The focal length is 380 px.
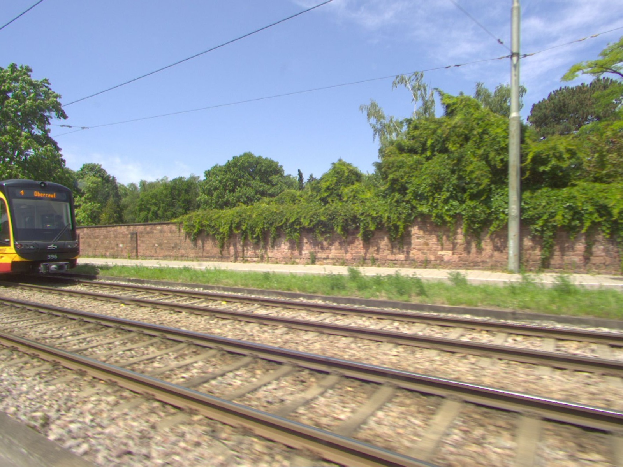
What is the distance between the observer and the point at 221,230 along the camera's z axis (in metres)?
18.7

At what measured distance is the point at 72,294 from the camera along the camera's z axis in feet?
35.5

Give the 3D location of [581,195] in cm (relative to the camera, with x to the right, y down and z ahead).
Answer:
(827, -113, 1157)

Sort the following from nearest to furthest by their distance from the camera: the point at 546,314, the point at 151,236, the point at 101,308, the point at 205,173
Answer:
the point at 546,314 → the point at 101,308 → the point at 151,236 → the point at 205,173

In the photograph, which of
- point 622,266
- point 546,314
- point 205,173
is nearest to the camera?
point 546,314

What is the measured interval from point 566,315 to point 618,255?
6.70 metres

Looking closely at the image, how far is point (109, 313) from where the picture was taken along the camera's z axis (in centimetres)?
810

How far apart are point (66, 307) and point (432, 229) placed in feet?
37.6

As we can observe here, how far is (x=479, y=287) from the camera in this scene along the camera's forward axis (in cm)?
885

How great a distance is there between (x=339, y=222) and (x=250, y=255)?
5135mm

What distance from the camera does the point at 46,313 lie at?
321 inches

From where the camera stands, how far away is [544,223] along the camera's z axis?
1192cm

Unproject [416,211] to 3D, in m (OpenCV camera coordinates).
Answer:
(3.88, -0.80, 14.05)

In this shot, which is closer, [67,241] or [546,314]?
[546,314]

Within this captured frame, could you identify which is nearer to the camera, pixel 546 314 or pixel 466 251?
pixel 546 314

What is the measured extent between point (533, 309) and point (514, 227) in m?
5.96

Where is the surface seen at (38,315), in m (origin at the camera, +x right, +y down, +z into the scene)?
(-5.72, 1.64, 8.08)

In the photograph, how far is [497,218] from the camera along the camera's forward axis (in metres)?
12.8

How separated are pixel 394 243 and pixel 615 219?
680 cm

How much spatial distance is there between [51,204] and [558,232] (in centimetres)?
1823

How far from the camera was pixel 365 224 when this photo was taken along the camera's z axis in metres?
15.0

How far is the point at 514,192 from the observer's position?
39.7 ft

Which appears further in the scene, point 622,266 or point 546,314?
point 622,266
